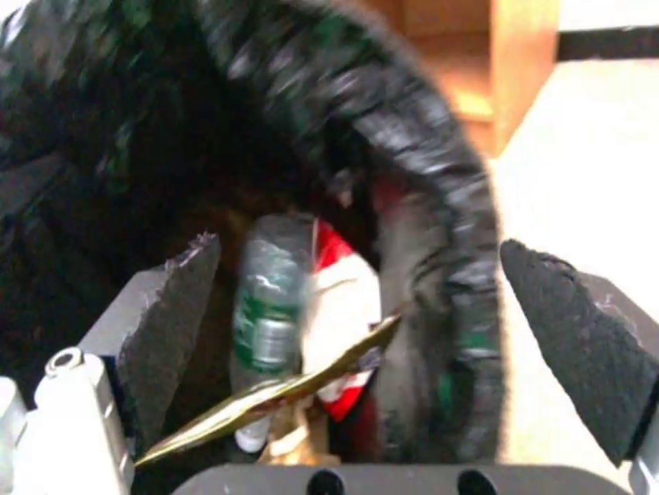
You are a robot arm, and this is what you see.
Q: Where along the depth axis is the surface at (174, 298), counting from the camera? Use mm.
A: 87 mm
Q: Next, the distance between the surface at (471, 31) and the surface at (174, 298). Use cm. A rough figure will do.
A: 95 cm
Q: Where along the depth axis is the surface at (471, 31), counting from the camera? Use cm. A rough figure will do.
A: 84 cm
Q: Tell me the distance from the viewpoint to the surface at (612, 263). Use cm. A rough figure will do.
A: 43 cm
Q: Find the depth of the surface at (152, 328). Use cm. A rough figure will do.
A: 8 cm
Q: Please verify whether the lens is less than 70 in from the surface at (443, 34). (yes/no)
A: Yes
